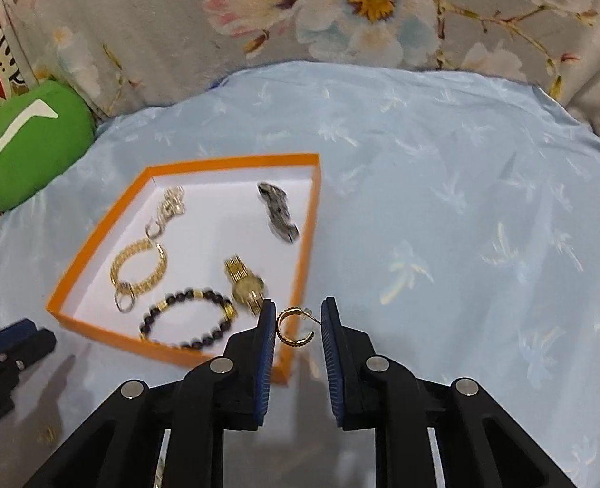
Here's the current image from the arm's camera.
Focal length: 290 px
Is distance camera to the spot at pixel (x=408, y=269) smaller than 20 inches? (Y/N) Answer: Y
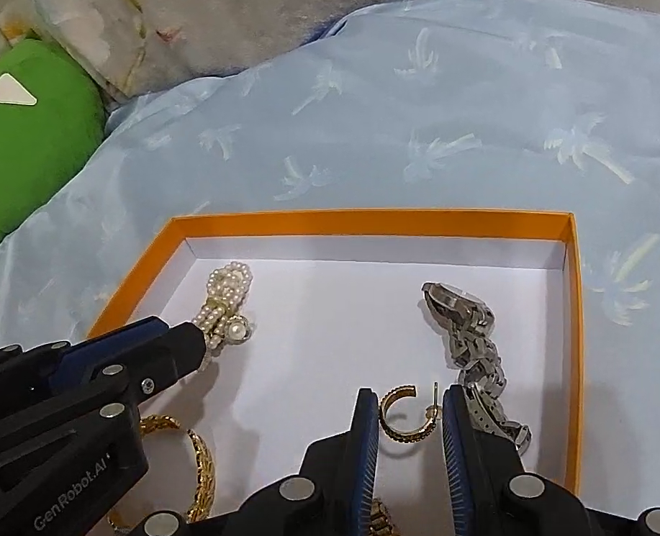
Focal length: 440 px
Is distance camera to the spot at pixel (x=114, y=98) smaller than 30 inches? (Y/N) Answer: Y
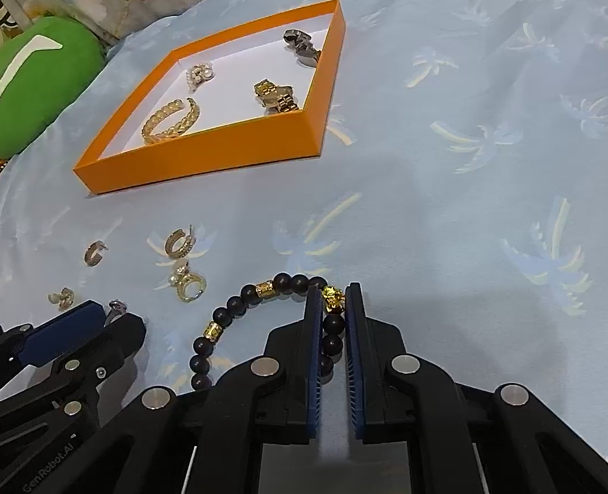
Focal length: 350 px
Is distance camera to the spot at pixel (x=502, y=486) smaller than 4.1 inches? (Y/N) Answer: Y
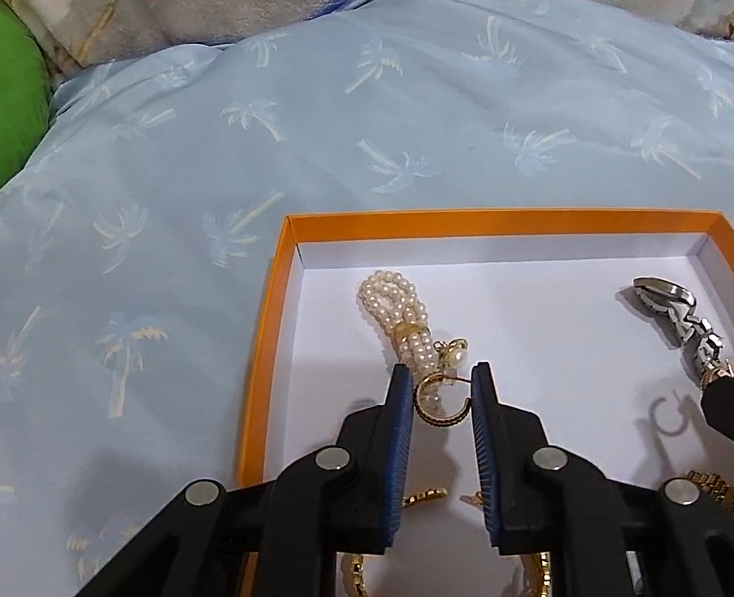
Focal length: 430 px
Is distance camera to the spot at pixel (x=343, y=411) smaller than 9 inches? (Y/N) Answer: Y
